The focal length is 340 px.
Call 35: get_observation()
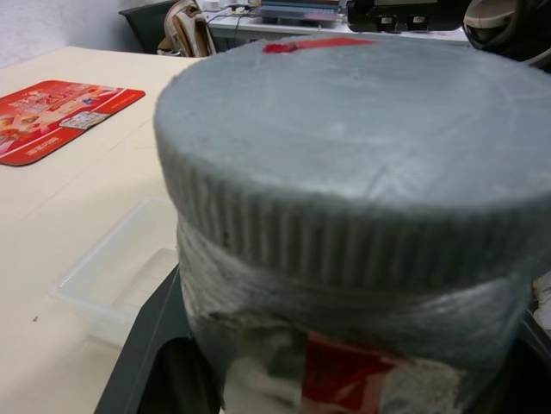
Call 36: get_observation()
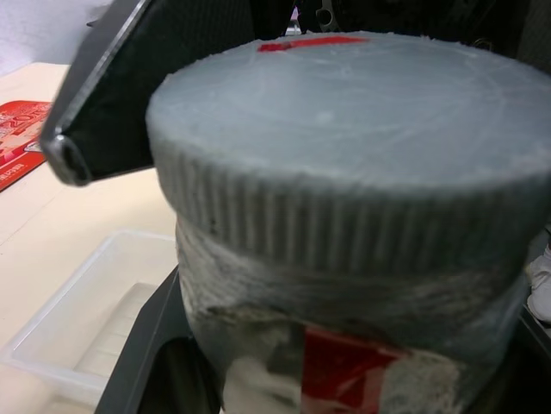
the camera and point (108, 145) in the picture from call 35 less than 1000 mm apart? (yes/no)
Yes.
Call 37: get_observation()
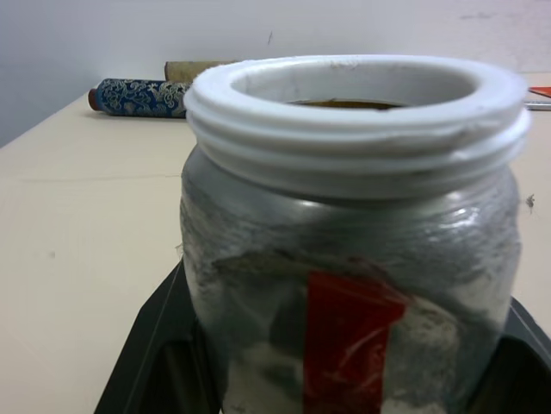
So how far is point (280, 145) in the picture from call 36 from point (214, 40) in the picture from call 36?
About 31 mm.
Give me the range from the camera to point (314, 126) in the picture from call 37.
About 73 mm.
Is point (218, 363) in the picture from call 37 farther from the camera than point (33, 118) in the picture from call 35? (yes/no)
No.
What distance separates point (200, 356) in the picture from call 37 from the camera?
About 62 mm.
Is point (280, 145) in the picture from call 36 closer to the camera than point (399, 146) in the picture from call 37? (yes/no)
Yes.
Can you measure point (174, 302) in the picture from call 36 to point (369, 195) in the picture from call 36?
About 45 mm.
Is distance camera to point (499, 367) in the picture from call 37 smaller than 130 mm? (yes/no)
Yes.
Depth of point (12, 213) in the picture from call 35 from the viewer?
About 331 mm.
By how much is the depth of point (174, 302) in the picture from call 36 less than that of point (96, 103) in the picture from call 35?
488 mm.
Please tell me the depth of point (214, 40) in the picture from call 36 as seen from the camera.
About 64 mm.
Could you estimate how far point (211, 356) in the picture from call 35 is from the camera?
About 63 mm.
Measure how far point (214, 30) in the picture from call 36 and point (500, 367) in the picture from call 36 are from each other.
About 83 mm.
